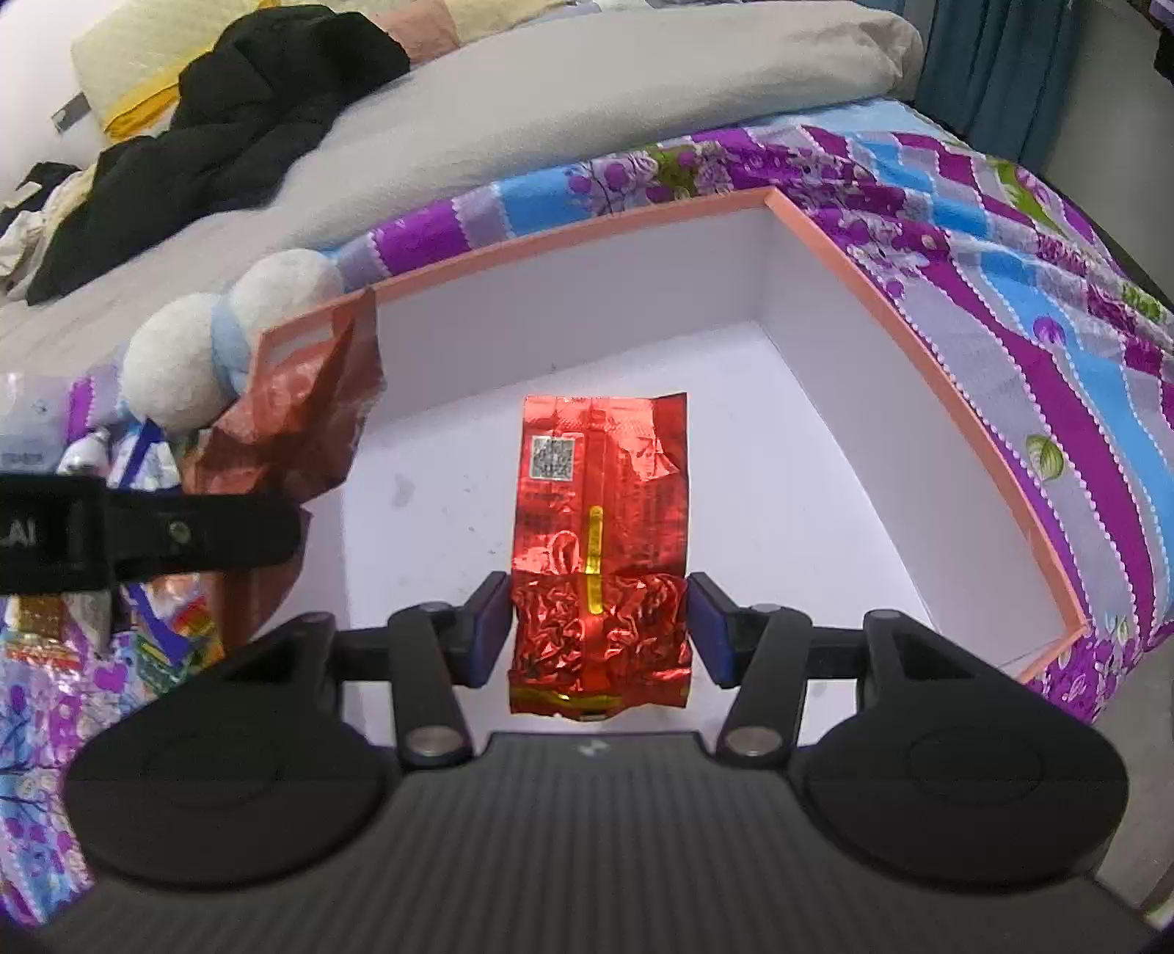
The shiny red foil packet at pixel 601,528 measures 0.05 m across.
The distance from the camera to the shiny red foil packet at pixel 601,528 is 0.15 m.
